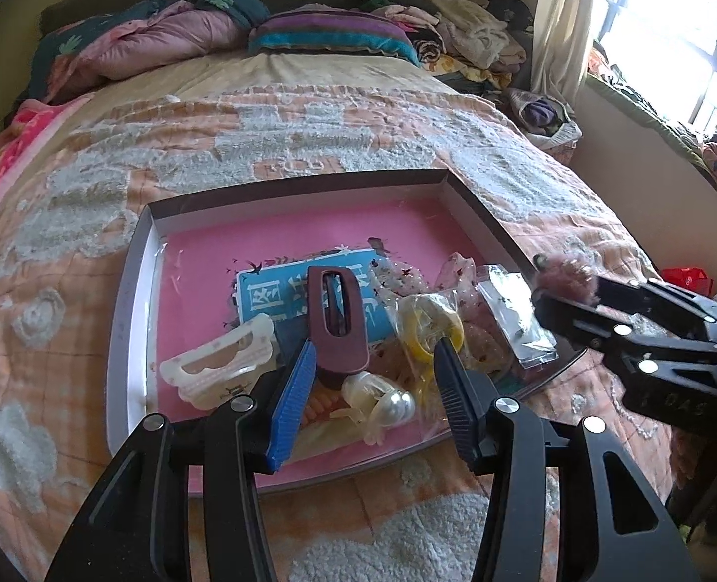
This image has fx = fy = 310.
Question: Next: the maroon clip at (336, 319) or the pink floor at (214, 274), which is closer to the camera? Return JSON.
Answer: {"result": "maroon clip"}

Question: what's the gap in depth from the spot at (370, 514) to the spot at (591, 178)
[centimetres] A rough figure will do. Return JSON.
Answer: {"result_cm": 112}

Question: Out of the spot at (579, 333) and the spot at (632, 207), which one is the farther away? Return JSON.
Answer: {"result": "spot at (632, 207)"}

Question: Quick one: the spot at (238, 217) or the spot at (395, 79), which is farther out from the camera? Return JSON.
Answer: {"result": "spot at (395, 79)"}

